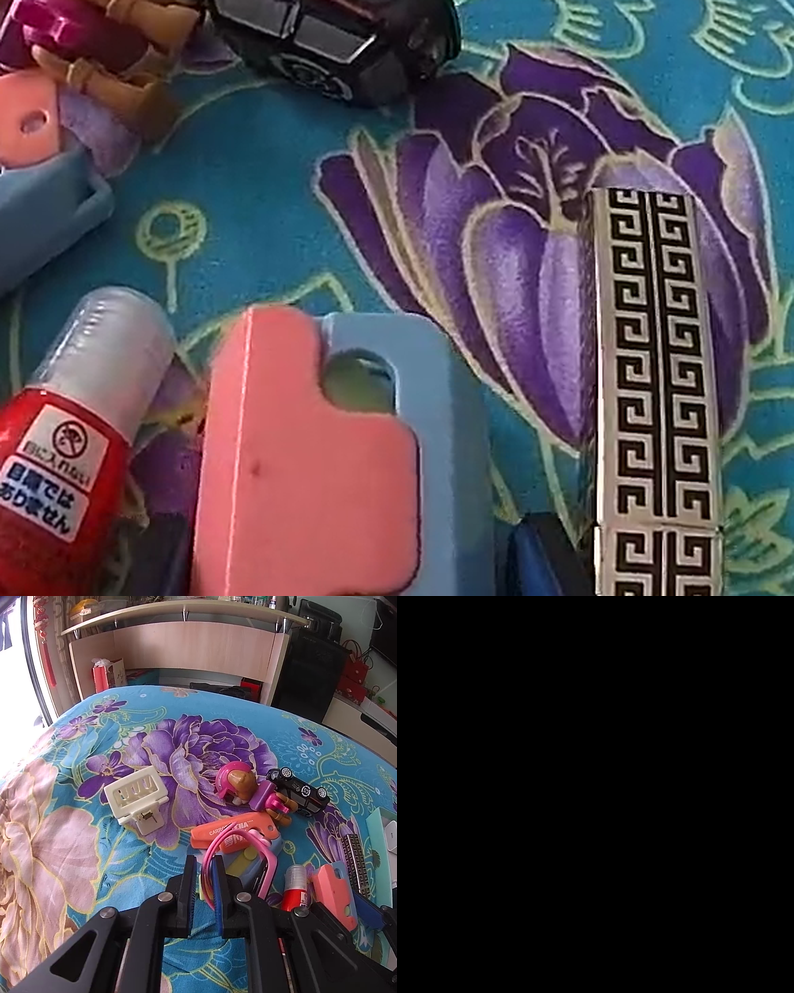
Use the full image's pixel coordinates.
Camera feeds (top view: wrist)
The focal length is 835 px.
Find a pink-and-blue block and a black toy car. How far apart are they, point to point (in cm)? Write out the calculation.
Pink-and-blue block: pixel (324, 545), depth ≈ 10.6 cm
Black toy car: pixel (311, 0), depth ≈ 15.3 cm
Offset across the image ≈ 9.1 cm
Depth offset = 15.3 − 10.6 = 4.7 cm
Distance = √(offset across the image² + depth offset²) = √(9.1² + 4.7²) = 10.2 cm
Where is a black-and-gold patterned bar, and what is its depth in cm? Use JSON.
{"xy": [659, 395], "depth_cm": 12.3}
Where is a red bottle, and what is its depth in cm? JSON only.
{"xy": [12, 517], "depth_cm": 10.8}
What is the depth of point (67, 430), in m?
0.116
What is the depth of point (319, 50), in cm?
15.5
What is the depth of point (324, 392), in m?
0.120
